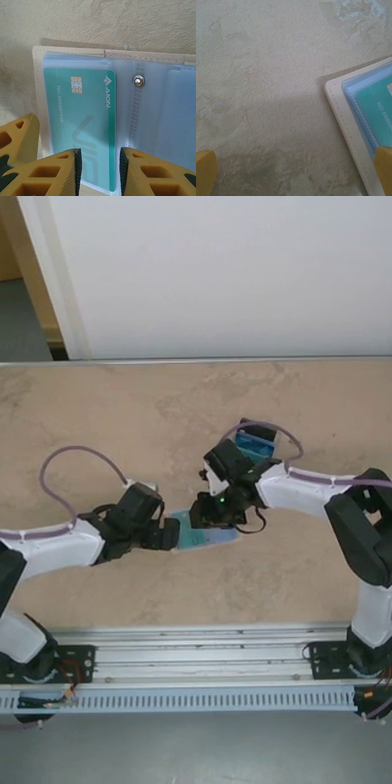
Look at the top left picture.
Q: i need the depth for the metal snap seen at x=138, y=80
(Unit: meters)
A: 0.090 m
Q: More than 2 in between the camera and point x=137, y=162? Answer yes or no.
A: yes
